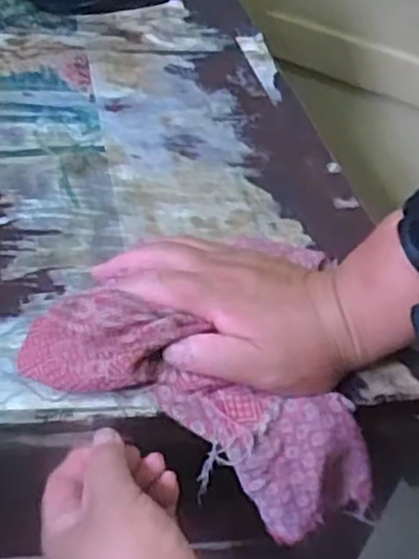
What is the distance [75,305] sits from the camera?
16.51 inches

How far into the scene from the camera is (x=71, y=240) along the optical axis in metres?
0.514

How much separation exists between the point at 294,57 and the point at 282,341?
143.1 cm

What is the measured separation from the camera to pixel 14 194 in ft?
1.780

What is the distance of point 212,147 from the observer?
0.632 metres

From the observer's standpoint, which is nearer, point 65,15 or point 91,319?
point 91,319

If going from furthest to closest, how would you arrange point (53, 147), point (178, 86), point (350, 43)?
point (350, 43) > point (178, 86) > point (53, 147)

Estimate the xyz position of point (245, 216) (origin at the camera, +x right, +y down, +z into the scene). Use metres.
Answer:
(0.027, -0.049, 0.565)

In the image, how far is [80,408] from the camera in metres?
0.412

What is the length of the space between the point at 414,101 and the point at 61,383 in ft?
4.828

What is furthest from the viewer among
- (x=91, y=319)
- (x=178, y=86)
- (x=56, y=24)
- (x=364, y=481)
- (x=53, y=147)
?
(x=56, y=24)

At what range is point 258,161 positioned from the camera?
24.46 inches

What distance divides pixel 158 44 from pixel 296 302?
0.446 m

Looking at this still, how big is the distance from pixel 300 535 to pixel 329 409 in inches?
3.00

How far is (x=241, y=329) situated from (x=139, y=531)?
0.121 m

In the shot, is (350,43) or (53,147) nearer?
(53,147)

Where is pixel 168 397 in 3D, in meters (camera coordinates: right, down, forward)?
(-0.024, 0.065, 0.422)

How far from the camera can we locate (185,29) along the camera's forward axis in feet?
2.662

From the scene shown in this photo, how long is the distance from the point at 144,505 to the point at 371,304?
0.161 metres

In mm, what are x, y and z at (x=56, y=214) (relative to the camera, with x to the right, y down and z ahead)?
(-113, -48, 530)

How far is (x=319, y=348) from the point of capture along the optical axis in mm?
424

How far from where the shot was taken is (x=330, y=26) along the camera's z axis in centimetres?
170.2

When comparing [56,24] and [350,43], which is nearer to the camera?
[56,24]
